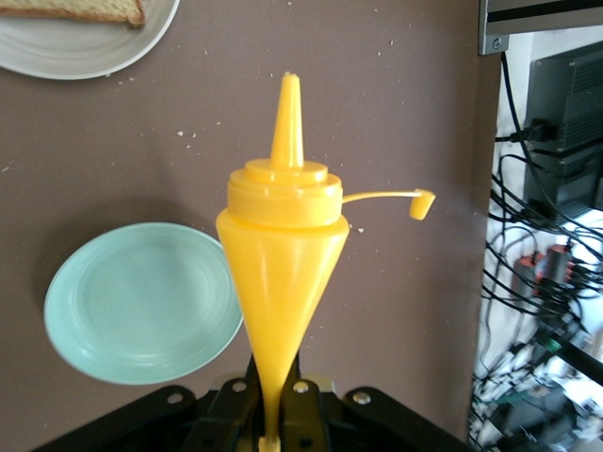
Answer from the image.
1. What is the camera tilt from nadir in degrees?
31
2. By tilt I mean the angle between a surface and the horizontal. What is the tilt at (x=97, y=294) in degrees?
3
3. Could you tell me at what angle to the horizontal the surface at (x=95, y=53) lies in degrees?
37
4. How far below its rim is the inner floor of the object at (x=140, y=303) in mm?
22
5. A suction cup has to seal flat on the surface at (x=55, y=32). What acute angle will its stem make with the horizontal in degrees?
88
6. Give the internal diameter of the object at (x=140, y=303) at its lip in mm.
181
